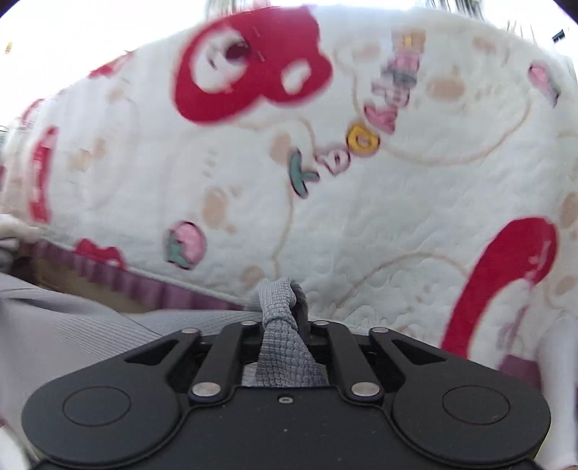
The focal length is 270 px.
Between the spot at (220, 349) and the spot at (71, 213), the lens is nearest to the spot at (220, 349).
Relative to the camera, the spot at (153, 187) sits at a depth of 33.2 cm.
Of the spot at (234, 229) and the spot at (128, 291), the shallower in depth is the spot at (234, 229).
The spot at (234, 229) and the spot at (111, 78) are 33.7 cm apart.
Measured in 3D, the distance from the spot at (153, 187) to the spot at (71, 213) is 23.3 cm.
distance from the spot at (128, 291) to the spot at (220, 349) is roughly 41.1 cm
